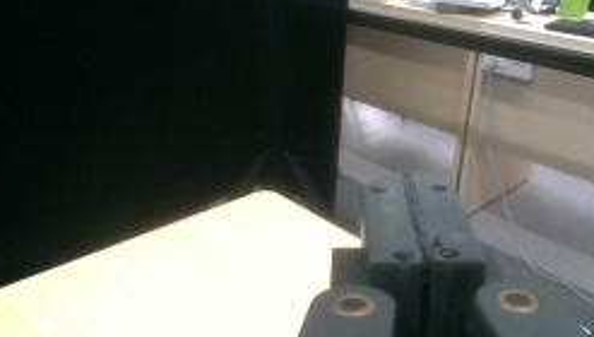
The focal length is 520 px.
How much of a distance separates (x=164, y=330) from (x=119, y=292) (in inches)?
3.55

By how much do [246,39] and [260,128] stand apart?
11.27 inches

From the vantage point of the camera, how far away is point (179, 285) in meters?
0.617

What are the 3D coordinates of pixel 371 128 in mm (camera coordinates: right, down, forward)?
(411, -215, 2830)

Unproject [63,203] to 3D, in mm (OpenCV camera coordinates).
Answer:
(-582, 89, 1386)

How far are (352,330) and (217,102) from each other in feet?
5.081

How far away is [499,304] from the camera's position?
0.067 metres

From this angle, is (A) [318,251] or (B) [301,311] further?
(A) [318,251]

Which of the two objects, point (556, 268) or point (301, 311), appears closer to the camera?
point (301, 311)

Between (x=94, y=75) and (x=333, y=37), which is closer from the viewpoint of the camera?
(x=94, y=75)

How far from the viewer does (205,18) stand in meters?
1.469

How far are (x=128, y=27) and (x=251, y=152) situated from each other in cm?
54.7

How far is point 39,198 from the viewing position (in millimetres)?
1345

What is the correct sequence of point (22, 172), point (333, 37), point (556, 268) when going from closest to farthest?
point (22, 172) → point (333, 37) → point (556, 268)

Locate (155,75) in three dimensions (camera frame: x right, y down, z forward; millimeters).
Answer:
(-367, -242, 1431)

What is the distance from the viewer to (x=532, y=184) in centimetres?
221.4

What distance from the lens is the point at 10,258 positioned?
4.438 feet

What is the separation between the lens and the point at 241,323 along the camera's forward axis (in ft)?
1.824

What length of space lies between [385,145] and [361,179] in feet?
1.294

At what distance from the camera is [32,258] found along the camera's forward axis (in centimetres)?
138.7

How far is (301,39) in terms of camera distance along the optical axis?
5.029 feet

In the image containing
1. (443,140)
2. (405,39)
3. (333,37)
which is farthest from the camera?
(443,140)

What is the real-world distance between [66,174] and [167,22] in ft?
1.507
